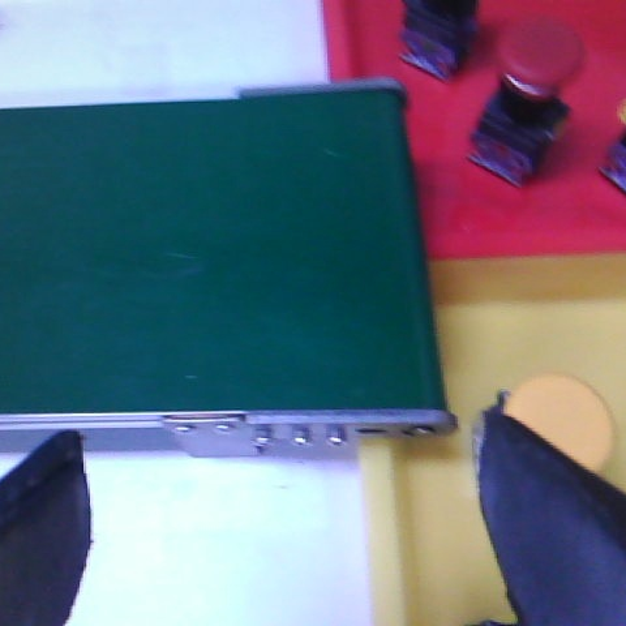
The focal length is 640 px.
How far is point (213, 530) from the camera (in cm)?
29.7
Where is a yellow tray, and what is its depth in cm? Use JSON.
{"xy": [611, 320], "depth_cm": 32.5}
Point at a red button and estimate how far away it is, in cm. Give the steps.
Pixel: (540, 51)
Edges: (501, 35), (578, 68)
Apparent span = √((578 - 501)² + (68 - 35)²) = 84 px
Real span ≈ 3.8 cm
Depth = focal length · real span / apparent span = 640 · 3.8 / 84 = 29.0 cm
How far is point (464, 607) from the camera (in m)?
0.278
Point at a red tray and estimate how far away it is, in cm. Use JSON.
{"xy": [570, 211], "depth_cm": 34.9}
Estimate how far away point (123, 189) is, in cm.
29.1
